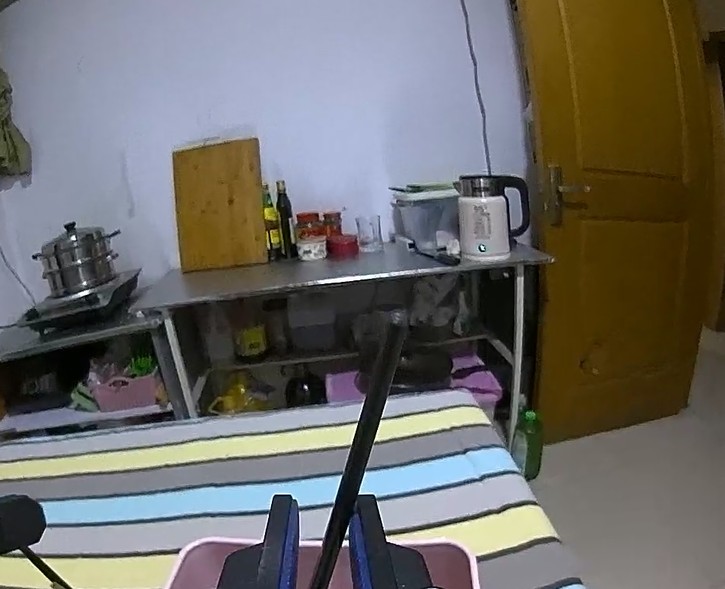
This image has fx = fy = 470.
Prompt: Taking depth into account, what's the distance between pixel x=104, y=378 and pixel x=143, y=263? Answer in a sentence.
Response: In the real scene, pixel x=104, y=378 and pixel x=143, y=263 are separated by 0.522m, point to point.

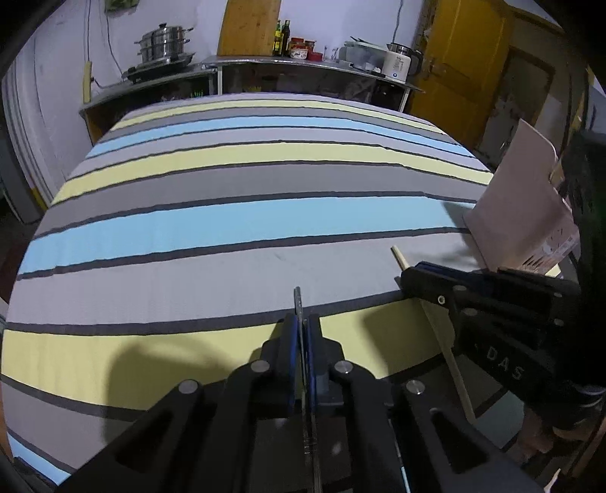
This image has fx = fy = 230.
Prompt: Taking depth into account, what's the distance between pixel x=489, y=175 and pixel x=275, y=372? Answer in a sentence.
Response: In the real scene, pixel x=489, y=175 and pixel x=275, y=372 are separated by 0.516m, point to point.

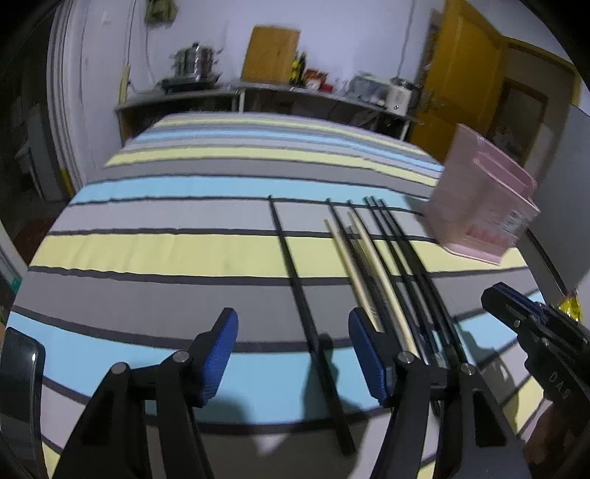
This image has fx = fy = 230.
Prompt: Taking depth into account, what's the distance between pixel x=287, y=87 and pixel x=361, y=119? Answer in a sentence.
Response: In the real scene, pixel x=287, y=87 and pixel x=361, y=119 are separated by 0.629m, point to point.

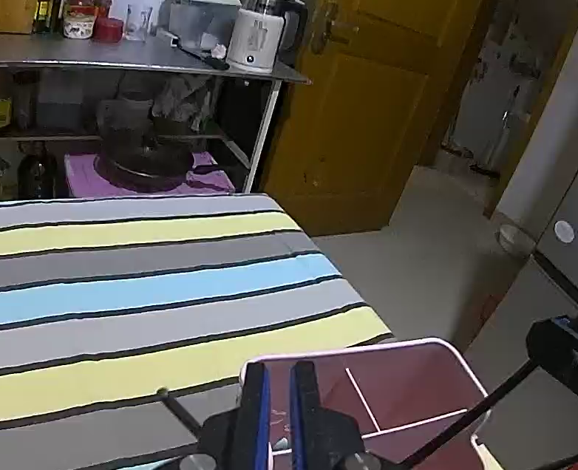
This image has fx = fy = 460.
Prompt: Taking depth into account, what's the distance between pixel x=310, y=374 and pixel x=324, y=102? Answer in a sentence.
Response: In the real scene, pixel x=310, y=374 and pixel x=324, y=102 are separated by 1.563m, point to point.

